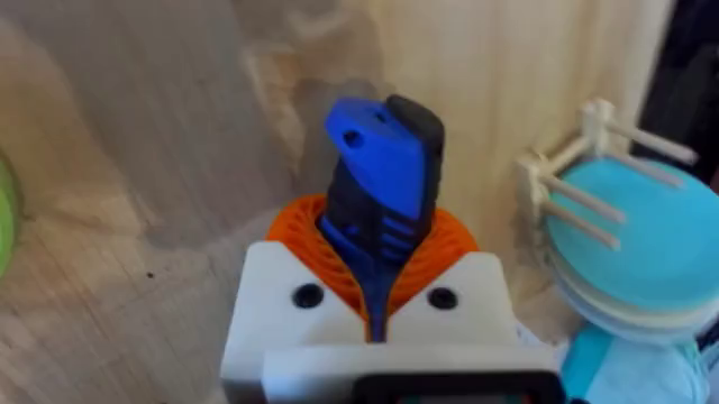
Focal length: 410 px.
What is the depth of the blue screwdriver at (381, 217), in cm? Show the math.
Physical span ≈ 4.7 cm
Edges: (320, 214), (433, 221)
Span in the image = √((433 - 320)² + (221 - 214)²) = 113 px
Distance from the camera = focal length · physical span / span in the image = 410 · 4.7 / 113 = 17.1 cm
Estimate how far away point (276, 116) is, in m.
0.176
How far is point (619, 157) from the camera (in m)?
0.305
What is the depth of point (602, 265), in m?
0.270
